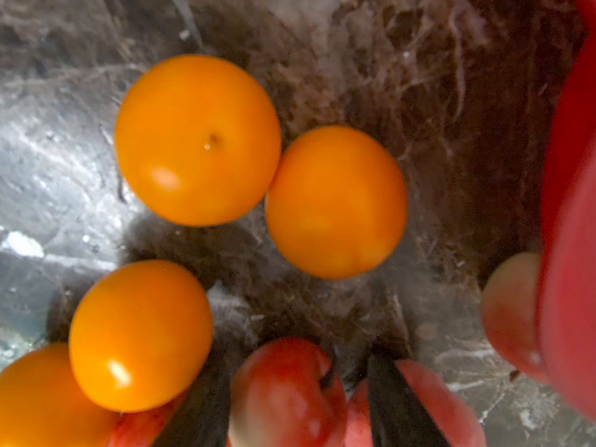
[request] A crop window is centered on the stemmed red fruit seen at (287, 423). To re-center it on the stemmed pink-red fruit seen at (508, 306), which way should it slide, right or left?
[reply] right
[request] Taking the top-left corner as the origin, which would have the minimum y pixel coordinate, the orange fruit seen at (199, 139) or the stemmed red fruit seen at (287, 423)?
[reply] the orange fruit
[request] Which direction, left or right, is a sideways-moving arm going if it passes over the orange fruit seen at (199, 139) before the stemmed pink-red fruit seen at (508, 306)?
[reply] right
